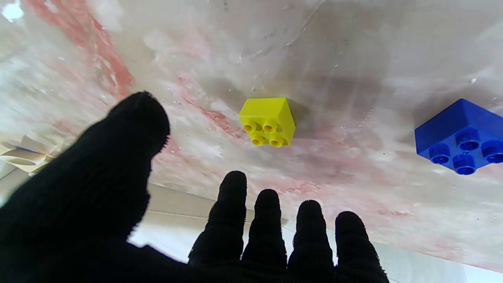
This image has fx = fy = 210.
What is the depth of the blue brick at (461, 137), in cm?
11.6
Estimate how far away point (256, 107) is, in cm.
15.5
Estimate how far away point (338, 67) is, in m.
0.122
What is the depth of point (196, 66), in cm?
15.6
